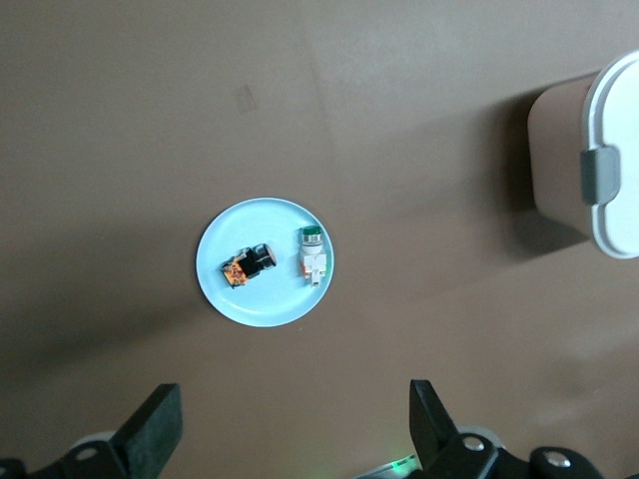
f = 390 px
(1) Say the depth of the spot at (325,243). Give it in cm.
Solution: 53.6 cm
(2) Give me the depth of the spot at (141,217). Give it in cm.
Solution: 49.5 cm
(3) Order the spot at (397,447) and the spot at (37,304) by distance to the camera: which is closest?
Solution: the spot at (37,304)
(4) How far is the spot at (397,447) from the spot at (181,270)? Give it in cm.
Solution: 47.9 cm
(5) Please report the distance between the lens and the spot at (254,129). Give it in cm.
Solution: 49.4 cm
